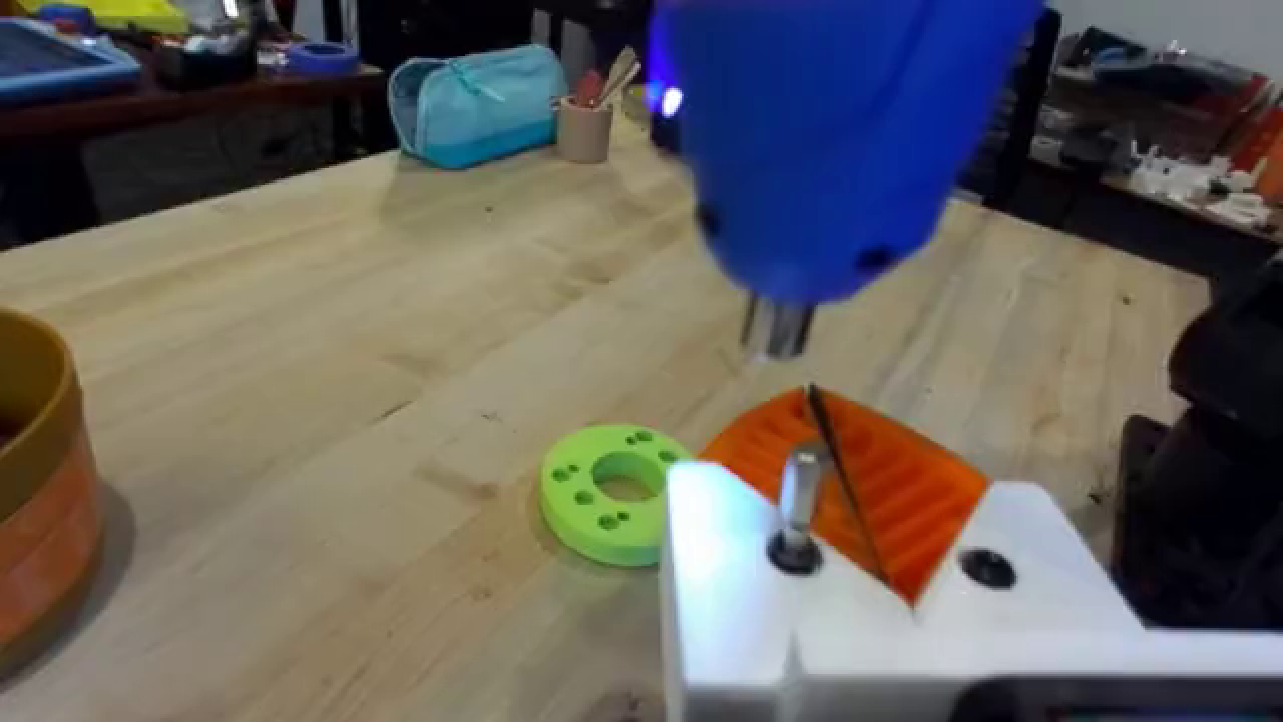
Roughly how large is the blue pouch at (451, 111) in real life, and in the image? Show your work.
Physical size ≈ 18.5 cm
Edge pixels: (388, 119), (558, 99)
Apparent size = √((558 - 388)² + (119 - 99)²) = 171 px
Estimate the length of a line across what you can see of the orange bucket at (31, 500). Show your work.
Physical size ≈ 12.5 cm
Edge pixels: (52, 329), (52, 640)
Apparent size = 640 - 329 = 311 px
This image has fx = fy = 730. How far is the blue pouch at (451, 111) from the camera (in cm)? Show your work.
Depth = focal length × physical size / apparent size = 730 × 18.5 / 171 = 79.0 cm
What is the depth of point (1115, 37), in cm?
163.7
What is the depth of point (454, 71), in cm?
71.0
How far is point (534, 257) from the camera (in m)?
0.610
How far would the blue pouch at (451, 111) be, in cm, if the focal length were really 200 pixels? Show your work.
Depth = focal length × physical size / apparent size = 200 × 18.5 / 171 = 21.6 cm
